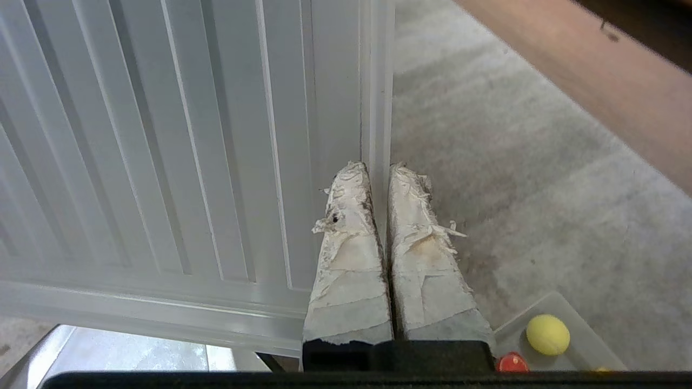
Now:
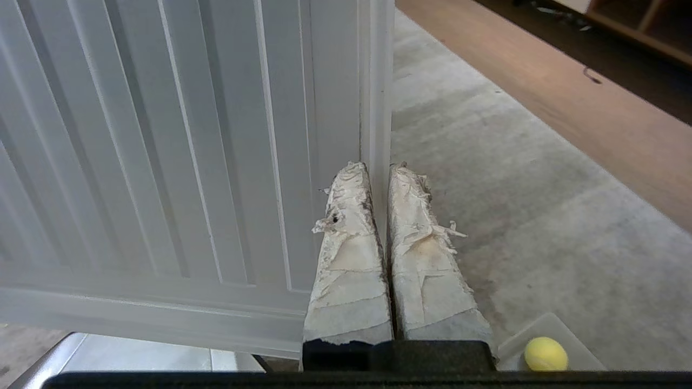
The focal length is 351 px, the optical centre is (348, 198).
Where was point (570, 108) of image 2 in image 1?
[584, 69]
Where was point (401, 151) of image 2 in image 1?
[402, 118]
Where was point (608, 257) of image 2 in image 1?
[615, 231]
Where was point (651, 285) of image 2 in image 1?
[658, 260]
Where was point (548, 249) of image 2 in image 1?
[554, 223]
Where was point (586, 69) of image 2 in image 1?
[603, 24]
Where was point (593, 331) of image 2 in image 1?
[596, 307]
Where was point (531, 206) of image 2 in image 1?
[538, 177]
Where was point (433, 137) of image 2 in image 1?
[436, 102]
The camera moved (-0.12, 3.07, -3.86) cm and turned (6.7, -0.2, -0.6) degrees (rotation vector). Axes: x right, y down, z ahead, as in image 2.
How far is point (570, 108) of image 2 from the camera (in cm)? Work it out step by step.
In image 1: (584, 69)
Lens distortion: small
Without the rotation = (584, 69) rotated by (-6.7, 0.2, 0.6) degrees = (579, 116)
Disparity in x = 579 − 570 = 9 px, too small to triangulate
Estimated depth ≈ 102.5 cm
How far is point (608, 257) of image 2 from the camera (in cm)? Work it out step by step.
In image 1: (615, 231)
Lens distortion: small
Without the rotation = (615, 231) rotated by (-6.7, 0.2, 0.6) degrees = (621, 276)
Disparity in y = 276 − 257 = 19 px
Pixels from centre = 276 − 198 = 78 px
Depth = (focal length × move down − pixels from centre × move ahead) / disparity = (351 × 3.07 − 78 × (-3.86)) / 19 = (1077.57 − (-301.08)) / 19 = 1378.65 / 19 = 72.6 cm
